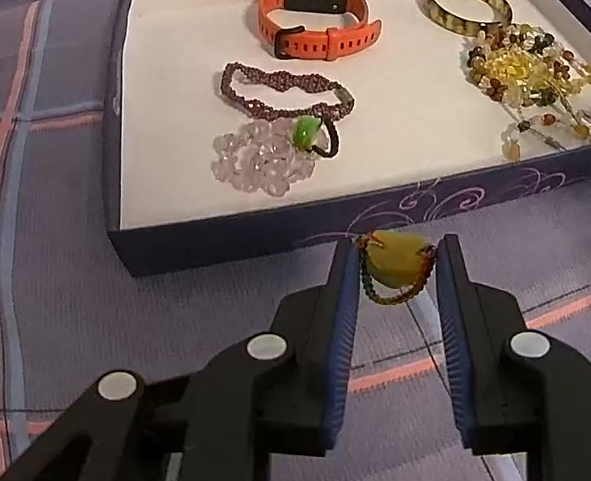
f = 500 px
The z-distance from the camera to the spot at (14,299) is 18 cm.
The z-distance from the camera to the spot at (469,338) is 9 cm.
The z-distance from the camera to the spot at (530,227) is 21 cm.
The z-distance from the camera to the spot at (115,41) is 22 cm.
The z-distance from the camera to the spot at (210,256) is 19 cm.
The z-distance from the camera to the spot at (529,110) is 24 cm.
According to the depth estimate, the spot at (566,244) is 20 cm from the camera.
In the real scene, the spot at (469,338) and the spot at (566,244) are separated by 15 cm, point to point.
